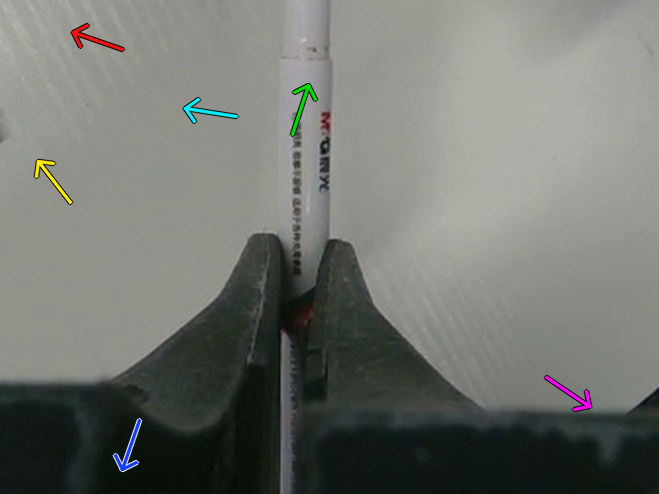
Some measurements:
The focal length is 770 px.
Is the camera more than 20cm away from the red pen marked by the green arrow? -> No
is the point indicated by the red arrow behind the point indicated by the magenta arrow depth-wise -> No
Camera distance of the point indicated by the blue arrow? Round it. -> 4cm
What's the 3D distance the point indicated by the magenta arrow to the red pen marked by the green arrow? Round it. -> 16cm
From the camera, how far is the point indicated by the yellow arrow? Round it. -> 20cm
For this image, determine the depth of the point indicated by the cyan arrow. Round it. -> 21cm
